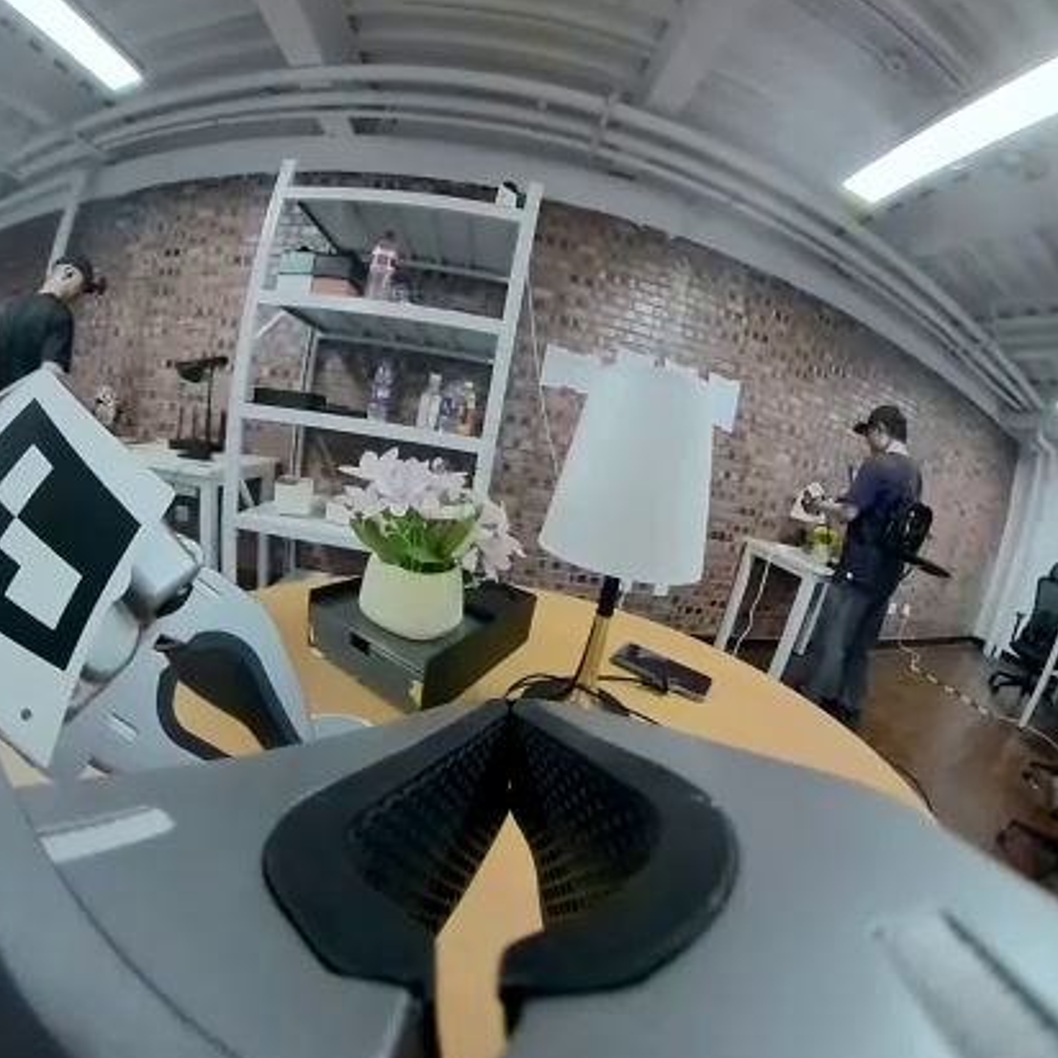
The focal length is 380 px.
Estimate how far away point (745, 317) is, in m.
1.897
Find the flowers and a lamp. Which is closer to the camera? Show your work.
Flowers: pixel (419, 504), depth ≈ 37.9 cm
Lamp: pixel (638, 476), depth ≈ 28.9 cm
Depths: 28.9 < 37.9
Closer: lamp
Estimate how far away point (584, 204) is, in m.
1.715
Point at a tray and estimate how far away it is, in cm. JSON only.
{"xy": [435, 638], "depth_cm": 41.9}
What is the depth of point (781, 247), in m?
1.820
